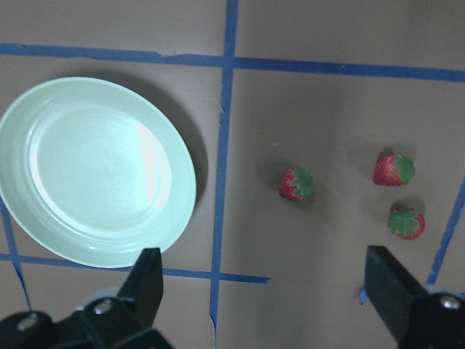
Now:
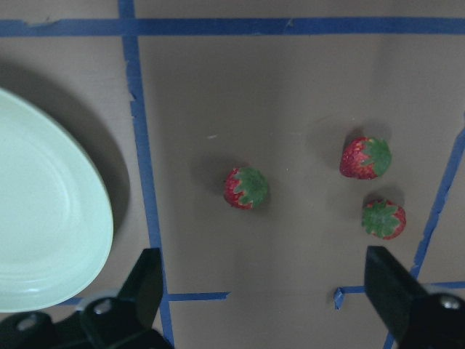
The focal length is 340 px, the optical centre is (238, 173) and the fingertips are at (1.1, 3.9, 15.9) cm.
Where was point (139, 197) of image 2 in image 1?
[213, 186]
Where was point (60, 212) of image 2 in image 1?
[152, 192]
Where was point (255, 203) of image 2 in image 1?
[304, 195]
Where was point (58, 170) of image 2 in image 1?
[159, 159]
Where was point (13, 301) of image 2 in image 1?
[100, 259]
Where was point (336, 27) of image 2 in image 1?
[377, 72]
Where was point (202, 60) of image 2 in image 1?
[276, 88]
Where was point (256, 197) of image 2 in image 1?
[306, 191]
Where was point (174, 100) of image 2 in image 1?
[252, 115]
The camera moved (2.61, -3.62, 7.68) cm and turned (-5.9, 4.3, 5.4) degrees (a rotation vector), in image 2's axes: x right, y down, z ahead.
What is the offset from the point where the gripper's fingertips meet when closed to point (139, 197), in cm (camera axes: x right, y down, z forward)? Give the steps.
In image 1: (213, 186)
Lens distortion: small
With the camera's turn undone = (213, 186) rotated by (5.9, -4.3, -5.4) degrees = (187, 154)
Parallax in x = 187 - 139 = 48 px
Pixels from centre = 187 - 238 = -51 px
Depth = (focal length × move right - pixels from centre × move ahead) / parallax = (340 × 2.61 - (-51) × 7.68) / 48 = (887.4 - (-391.68)) / 48 = 1279.08 / 48 = 26.6 cm
Right of the camera = (x - centre x) × depth / focal length = (139 - 238) × 26.6 / 340 = -7.7 cm
Down from the camera = (y - centre y) × depth / focal length = (197 - 173) × 26.6 / 340 = 1.9 cm
From the fingertips = (right, down, depth) - fingertips = (-7.7, 1.9, 26.6) - (1.1, 3.9, 15.9) = (-8.8, -2.0, 10.7) cm
Would the fingertips close on that exact spot? no
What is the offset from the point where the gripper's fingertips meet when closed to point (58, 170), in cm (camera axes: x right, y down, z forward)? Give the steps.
In image 1: (159, 159)
Lens distortion: small
With the camera's turn undone = (159, 159) rotated by (5.9, -4.3, -5.4) degrees = (128, 132)
Parallax in x = 128 - 58 = 70 px
Pixels from centre = 128 - 238 = -110 px
Depth = (focal length × move right - pixels from centre × move ahead) / parallax = (340 × 2.61 - (-110) × 7.68) / 70 = (887.4 - (-844.8)) / 70 = 1732.2 / 70 = 24.7 cm
Right of the camera = (x - centre x) × depth / focal length = (58 - 238) × 24.7 / 340 = -13.1 cm
Down from the camera = (y - centre y) × depth / focal length = (170 - 173) × 24.7 / 340 = -0.2 cm
From the fingertips = (right, down, depth) - fingertips = (-13.1, -0.2, 24.7) - (1.1, 3.9, 15.9) = (-14.2, -4.1, 8.8) cm
Would the fingertips close on that exact spot? no
